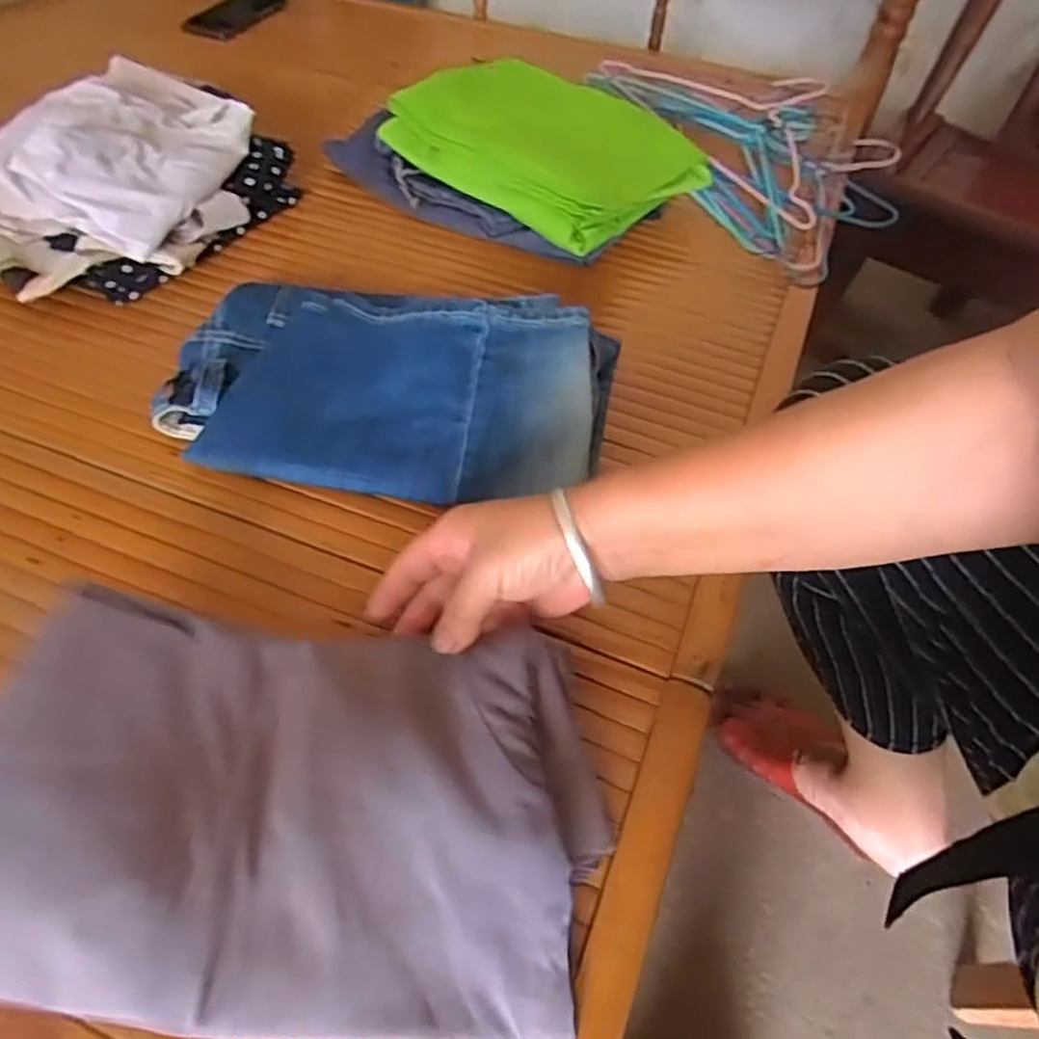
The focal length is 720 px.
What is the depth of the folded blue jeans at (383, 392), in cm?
52.6
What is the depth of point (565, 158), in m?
0.675
